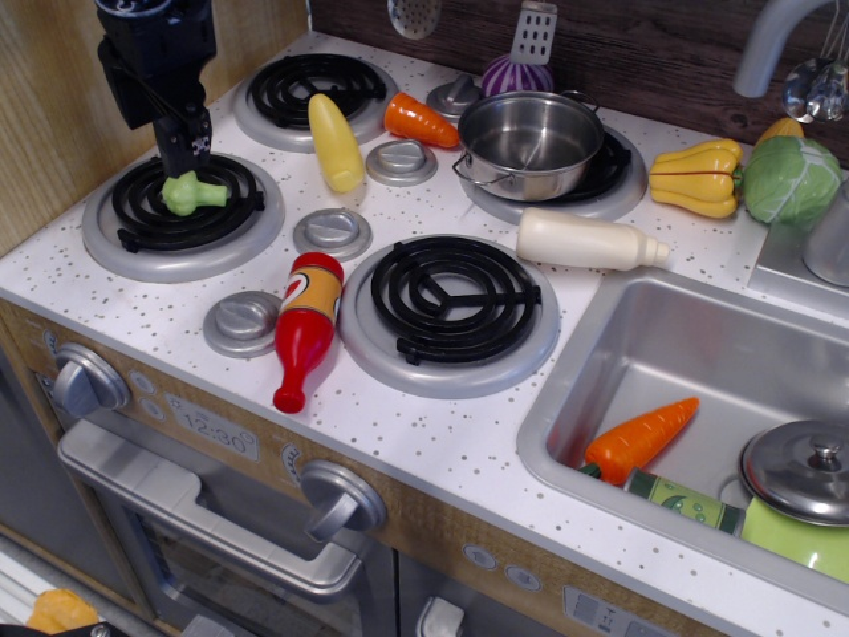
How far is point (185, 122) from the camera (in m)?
0.442
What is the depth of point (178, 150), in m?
0.454
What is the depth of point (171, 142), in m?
0.446
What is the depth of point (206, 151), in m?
0.475
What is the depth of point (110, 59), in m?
0.465
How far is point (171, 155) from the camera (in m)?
0.455
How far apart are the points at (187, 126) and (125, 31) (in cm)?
5.7
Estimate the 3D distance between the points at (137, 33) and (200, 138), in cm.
6.1
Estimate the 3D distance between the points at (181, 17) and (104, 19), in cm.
6.5
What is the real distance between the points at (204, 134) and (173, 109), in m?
0.021
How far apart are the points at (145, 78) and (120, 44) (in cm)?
2.3
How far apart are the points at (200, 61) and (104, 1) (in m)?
0.062
